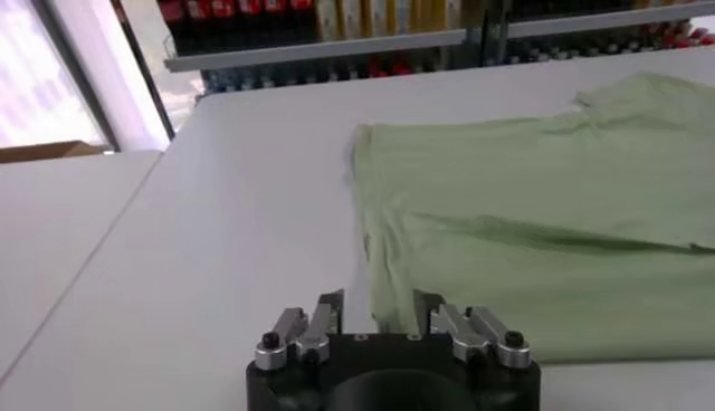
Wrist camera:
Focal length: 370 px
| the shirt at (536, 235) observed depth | 0.296 meters |
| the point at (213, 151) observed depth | 0.469 meters |
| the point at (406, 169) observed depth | 0.396 meters |
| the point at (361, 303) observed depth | 0.275 meters |
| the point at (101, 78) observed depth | 1.671 meters |
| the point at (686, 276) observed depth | 0.259 meters |
